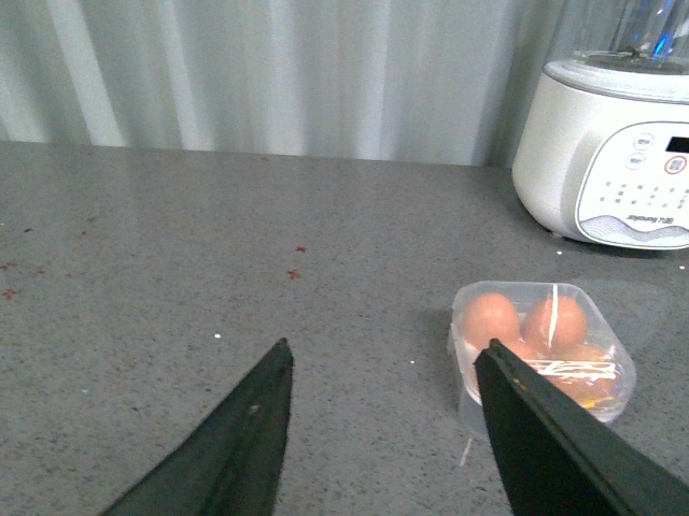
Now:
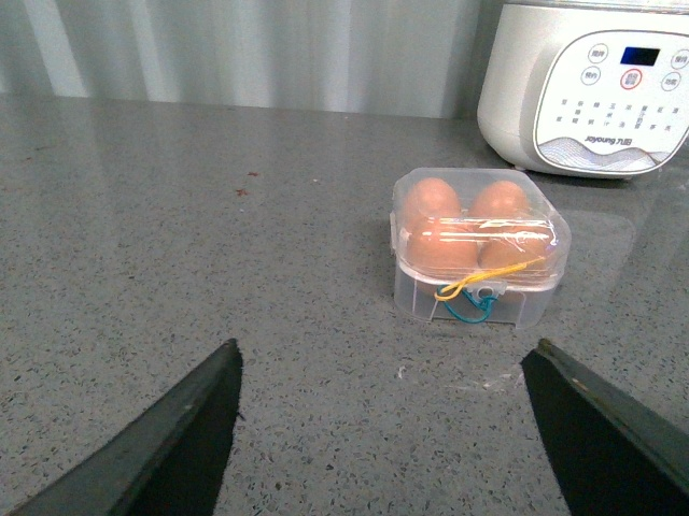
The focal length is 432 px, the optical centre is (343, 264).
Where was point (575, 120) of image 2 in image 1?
[618, 201]
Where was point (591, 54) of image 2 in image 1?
[636, 142]
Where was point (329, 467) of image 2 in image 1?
out of view
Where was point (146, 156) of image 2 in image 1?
[195, 226]
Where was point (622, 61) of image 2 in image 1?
[667, 149]
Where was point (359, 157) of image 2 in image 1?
[399, 222]
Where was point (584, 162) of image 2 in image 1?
[625, 238]
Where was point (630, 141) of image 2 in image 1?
[671, 220]
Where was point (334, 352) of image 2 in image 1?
[411, 482]
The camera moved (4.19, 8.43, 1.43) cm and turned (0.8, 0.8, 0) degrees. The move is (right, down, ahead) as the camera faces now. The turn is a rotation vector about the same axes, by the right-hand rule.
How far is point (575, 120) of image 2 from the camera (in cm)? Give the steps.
In image 1: (618, 201)
Lens distortion: small
With the camera's turn undone = (618, 201) rotated by (-0.8, -0.8, 0) degrees = (609, 208)
Shift in y = 208 - 120 = 88 px
Pixels from centre = 208 - 264 = -56 px
Depth = (focal length * move down - pixels from centre * move ahead) / shift = (432 * 8.43 - (-56) * 1.43) / 88 = (3641.76 - (-80.08)) / 88 = 3721.84 / 88 = 42.3 cm
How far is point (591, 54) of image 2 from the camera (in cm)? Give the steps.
In image 1: (636, 142)
Lens distortion: small
With the camera's turn undone = (636, 142) rotated by (-0.8, -0.8, 0) degrees = (626, 150)
Shift in y = 150 - 54 = 96 px
Pixels from centre = 150 - 264 = -114 px
Depth = (focal length * move down - pixels from centre * move ahead) / shift = (432 * 8.43 - (-114) * 1.43) / 96 = (3641.76 - (-163.02)) / 96 = 3804.78 / 96 = 39.6 cm
